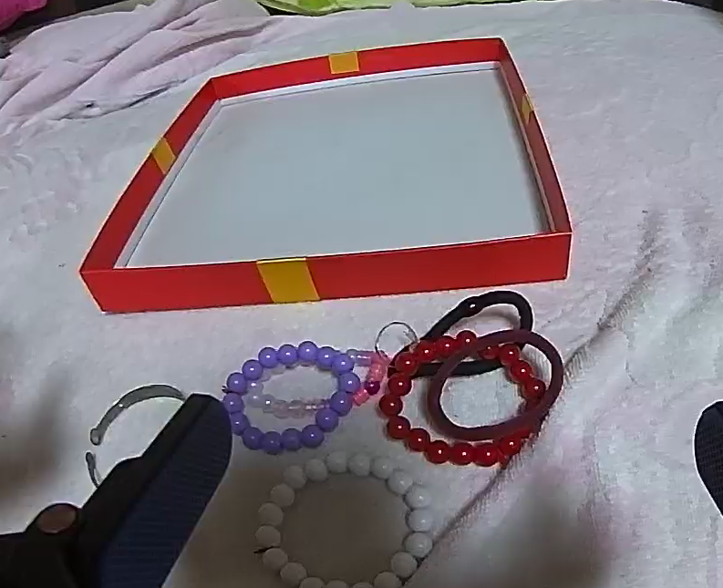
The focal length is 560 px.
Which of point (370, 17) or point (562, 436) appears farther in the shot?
point (370, 17)

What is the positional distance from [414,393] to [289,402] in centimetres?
5.5

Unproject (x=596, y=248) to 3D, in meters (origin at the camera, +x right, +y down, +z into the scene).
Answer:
(0.124, -0.023, 0.278)

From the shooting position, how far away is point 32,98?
24.75 inches

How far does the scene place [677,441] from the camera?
19.0 cm

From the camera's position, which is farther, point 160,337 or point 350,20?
point 350,20

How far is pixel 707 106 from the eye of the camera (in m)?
0.363

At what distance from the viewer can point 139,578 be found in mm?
76

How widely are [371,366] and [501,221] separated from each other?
11.5 cm

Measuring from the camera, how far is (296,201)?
1.128ft

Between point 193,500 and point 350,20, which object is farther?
point 350,20

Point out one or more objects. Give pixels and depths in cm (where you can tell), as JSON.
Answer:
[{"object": "purple bead bracelet", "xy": [290, 395]}, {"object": "red bead bracelet", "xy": [449, 440]}, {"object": "shallow red box", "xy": [193, 282], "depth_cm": 28.0}, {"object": "silver bangle", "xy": [127, 413]}, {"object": "white bead bracelet", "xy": [346, 528]}]

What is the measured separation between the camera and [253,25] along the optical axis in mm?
643

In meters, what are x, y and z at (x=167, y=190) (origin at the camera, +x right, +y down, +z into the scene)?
(-0.143, -0.072, 0.387)

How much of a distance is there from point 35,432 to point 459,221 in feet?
0.860

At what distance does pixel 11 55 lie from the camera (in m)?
0.676

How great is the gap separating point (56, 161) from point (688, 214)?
1.776 feet

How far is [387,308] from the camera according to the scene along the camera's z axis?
27.2cm
